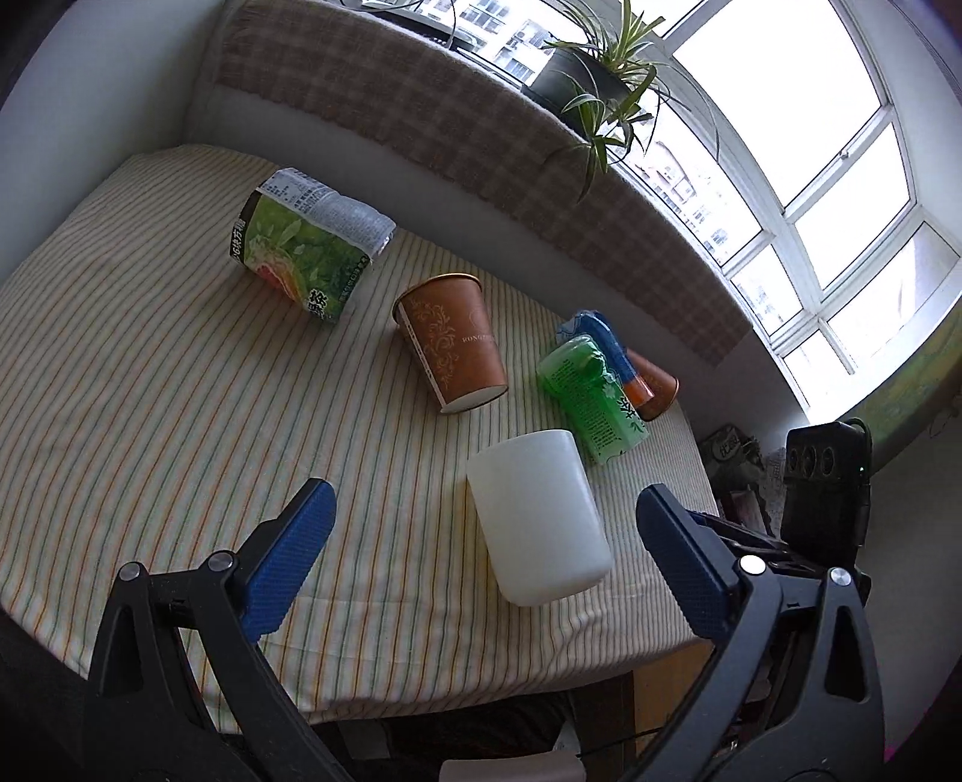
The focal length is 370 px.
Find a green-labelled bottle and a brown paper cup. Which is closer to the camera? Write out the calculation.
Green-labelled bottle: pixel (593, 399), depth: about 32.2 cm
Brown paper cup: pixel (451, 343), depth: about 24.1 cm
Comparison: 24.1 < 32.2
Closer to the camera: brown paper cup
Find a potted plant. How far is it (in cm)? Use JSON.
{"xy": [578, 73], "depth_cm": 36.8}
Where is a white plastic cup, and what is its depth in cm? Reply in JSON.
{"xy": [539, 515], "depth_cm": 19.0}
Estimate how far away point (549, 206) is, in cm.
41.1
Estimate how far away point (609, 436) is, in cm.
31.4
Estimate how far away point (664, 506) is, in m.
0.088
